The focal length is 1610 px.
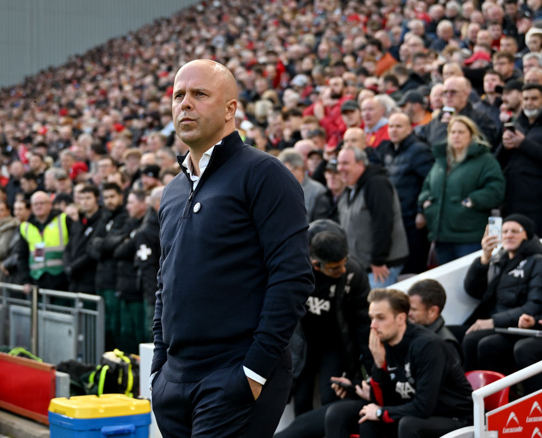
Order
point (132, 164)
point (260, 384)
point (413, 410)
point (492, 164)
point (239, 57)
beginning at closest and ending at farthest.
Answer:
point (260, 384) → point (413, 410) → point (492, 164) → point (132, 164) → point (239, 57)

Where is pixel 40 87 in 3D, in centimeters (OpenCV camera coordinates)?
(-745, -427, 5209)

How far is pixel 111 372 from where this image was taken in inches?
457

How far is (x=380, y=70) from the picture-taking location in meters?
24.6

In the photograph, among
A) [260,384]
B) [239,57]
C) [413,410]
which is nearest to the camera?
[260,384]

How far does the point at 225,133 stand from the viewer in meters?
5.18

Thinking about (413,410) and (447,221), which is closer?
(413,410)

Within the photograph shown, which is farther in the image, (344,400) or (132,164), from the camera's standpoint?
(132,164)

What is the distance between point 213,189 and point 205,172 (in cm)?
12

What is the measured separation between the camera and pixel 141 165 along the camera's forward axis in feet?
63.5

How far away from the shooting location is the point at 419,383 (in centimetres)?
862

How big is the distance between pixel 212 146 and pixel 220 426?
0.93m

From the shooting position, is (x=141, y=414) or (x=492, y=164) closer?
(x=141, y=414)

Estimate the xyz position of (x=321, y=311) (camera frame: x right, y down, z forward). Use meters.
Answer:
(0.32, 0.59, 10.23)

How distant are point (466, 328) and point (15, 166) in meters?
15.9

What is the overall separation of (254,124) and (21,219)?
13.7 feet

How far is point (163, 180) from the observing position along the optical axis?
16.4 meters

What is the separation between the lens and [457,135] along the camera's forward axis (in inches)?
519

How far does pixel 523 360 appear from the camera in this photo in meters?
9.64

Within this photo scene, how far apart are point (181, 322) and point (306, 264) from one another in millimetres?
430

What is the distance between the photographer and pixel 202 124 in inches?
198

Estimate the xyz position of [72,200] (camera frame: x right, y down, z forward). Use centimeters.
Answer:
(-241, -23, 1959)

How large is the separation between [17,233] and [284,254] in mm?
14604
